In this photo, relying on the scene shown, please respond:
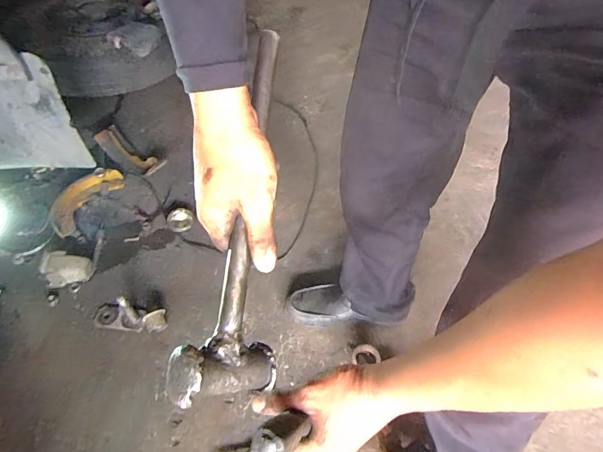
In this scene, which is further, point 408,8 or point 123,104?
point 123,104

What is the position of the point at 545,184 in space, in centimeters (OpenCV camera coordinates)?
(23.1, -3.9, 36.6)

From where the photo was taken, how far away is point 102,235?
3.657ft

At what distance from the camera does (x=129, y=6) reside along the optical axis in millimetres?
1565

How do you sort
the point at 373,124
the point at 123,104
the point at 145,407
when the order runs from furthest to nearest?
the point at 123,104
the point at 145,407
the point at 373,124

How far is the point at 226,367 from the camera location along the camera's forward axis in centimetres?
33.2

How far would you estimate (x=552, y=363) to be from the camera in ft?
0.799

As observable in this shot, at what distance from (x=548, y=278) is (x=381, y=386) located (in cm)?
17.8

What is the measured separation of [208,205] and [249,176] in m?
0.047

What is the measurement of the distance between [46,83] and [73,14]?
1035 millimetres

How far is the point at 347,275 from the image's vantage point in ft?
2.899

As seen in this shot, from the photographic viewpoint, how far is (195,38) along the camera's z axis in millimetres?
293

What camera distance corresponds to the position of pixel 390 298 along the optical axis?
2.710 feet

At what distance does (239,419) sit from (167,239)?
1.779ft

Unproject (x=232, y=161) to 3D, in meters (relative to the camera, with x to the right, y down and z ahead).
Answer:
(-0.057, -0.053, 0.318)

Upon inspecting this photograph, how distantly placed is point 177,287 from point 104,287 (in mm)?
187

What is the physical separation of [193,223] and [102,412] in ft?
1.714

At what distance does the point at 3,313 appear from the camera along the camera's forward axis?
3.184 ft

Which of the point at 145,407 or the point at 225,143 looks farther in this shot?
the point at 145,407

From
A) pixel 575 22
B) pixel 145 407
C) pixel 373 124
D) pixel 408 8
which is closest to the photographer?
pixel 575 22

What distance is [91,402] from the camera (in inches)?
32.80

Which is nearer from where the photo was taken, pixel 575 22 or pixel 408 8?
pixel 575 22

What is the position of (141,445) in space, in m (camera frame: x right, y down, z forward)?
(-0.319, 0.439, 0.773)
